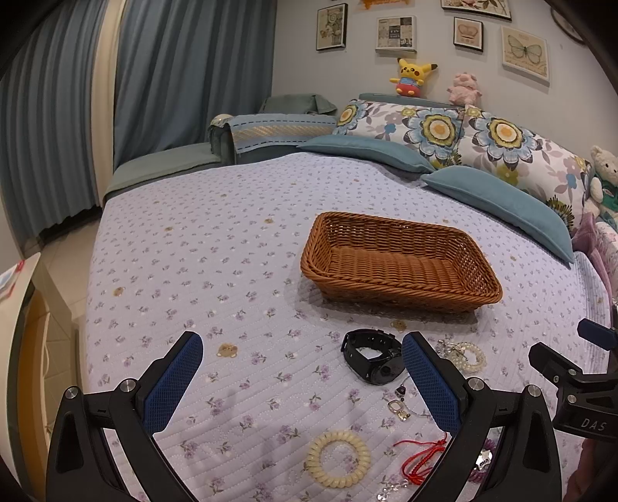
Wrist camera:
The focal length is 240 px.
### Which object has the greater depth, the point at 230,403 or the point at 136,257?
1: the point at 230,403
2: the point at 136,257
2

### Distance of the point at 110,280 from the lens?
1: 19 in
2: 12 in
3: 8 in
2

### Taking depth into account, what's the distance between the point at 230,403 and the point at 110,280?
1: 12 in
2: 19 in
1

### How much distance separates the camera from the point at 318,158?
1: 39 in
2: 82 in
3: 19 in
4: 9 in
1

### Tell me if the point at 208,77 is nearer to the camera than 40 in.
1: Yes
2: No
2

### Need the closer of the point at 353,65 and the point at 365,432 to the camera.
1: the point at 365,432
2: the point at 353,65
1

